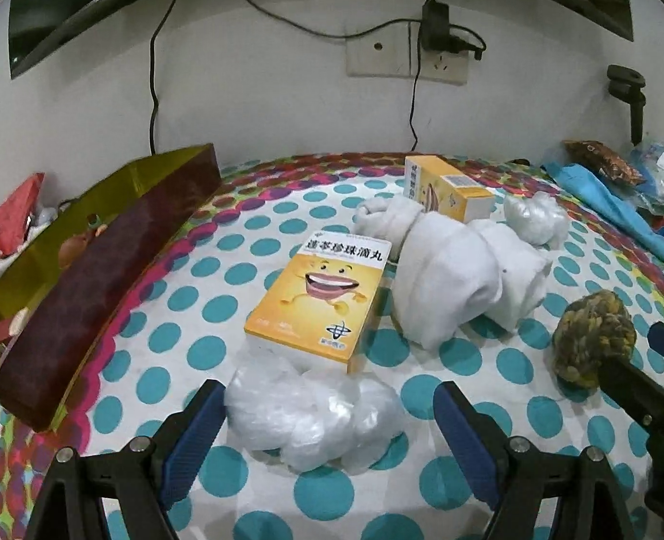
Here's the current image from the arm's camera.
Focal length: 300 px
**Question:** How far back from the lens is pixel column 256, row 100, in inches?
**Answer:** Around 14.1 inches.

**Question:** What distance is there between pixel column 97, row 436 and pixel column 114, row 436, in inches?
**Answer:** They're about 0.5 inches apart.

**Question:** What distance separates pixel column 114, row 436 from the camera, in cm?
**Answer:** Its depth is about 10.6 centimetres.

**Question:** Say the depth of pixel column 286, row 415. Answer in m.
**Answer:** Its depth is about 0.092 metres.

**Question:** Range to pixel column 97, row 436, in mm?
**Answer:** About 104 millimetres from the camera.

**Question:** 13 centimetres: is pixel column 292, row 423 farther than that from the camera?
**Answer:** nope

